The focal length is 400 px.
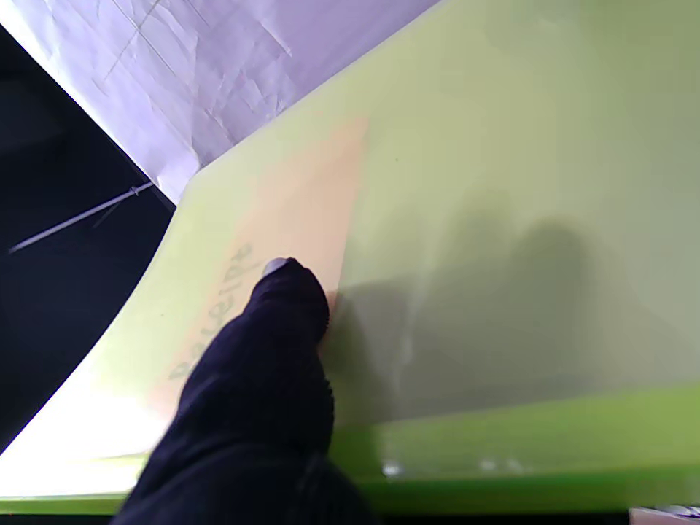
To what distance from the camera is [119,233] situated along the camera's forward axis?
2256mm

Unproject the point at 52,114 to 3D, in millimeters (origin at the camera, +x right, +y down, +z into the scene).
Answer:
(-1517, -750, 2091)

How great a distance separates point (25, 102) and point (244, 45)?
2.081 m

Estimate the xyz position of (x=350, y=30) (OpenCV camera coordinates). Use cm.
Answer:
(0.1, -32.1, 56.6)

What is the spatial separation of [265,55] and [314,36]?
0.263 ft

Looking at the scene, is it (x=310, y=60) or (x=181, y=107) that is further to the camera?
(x=181, y=107)

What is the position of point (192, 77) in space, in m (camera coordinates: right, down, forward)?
(-0.245, -0.288, 0.640)

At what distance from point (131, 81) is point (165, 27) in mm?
129

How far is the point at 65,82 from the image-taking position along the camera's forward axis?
29.13 inches

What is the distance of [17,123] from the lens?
1973 mm

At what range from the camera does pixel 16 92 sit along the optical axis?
199.5cm

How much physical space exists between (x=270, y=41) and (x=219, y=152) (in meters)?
0.218

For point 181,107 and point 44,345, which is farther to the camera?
point 44,345

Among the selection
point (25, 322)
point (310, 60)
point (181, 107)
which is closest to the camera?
point (310, 60)

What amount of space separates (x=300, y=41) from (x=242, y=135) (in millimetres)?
186

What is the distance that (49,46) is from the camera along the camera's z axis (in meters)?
0.696

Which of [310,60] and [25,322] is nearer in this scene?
[310,60]

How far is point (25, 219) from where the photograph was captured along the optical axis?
6.295 ft

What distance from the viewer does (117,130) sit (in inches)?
30.24

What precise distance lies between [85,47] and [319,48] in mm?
400

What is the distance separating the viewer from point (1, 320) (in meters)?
1.741

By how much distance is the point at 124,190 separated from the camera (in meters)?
2.296

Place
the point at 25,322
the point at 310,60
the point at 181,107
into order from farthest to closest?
the point at 25,322
the point at 181,107
the point at 310,60
